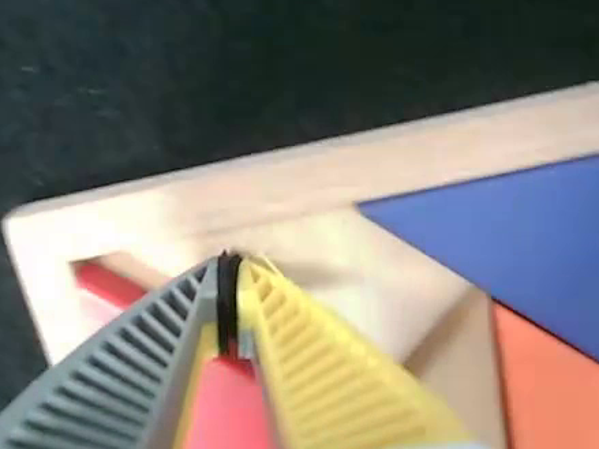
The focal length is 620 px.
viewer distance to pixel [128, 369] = 9.4cm.
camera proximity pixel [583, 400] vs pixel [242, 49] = Pixel [242, 49].
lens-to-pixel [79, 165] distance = 10.6cm.
